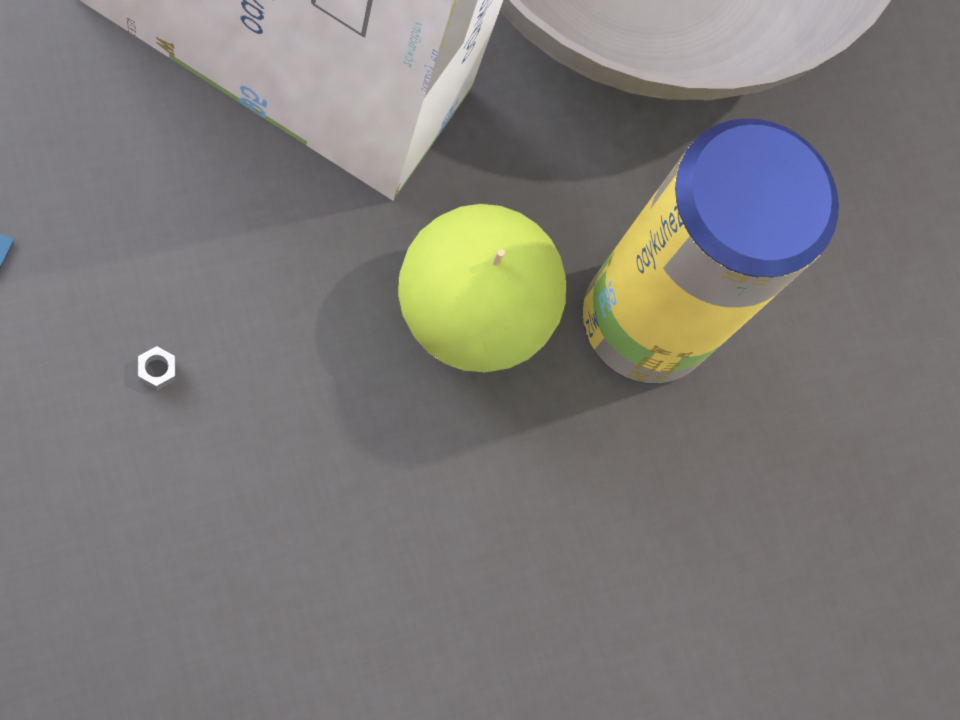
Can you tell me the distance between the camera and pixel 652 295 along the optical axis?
519 mm

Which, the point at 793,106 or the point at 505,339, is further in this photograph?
the point at 793,106

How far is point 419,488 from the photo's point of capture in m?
0.569

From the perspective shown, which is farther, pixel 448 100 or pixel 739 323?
pixel 448 100

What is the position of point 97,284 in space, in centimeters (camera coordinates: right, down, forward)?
(-14.2, -2.8, 57.0)

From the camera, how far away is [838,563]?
588 millimetres

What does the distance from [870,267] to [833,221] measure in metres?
0.154

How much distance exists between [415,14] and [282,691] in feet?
0.782

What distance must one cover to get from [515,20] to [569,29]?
2.28 inches

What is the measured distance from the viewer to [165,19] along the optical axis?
22.45 inches

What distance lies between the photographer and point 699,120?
0.631 metres

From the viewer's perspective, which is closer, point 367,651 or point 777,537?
point 367,651

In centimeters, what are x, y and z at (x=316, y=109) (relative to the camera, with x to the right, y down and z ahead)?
(-6.0, -9.2, 56.5)

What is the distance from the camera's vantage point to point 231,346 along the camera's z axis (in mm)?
572

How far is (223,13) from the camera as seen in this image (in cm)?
53.9

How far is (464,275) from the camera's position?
0.536 m

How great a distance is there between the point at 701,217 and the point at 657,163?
157 mm
